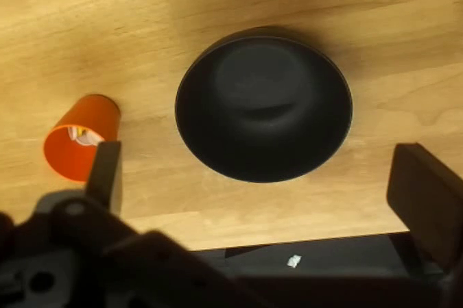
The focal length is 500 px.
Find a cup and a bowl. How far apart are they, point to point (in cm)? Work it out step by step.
Cup: at (71, 153), depth ≈ 58.0 cm
Bowl: at (264, 105), depth ≈ 55.7 cm
Offset in the image plane ≈ 22.4 cm
Depth offset = 58.0 - 55.7 = 2.3 cm
Total distance = √(offset in the image plane² + depth offset²) = √(22.4² + 2.3²) = 22.5 cm
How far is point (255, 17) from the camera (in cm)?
51.3
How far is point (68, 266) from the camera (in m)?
0.112
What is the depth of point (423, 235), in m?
0.140
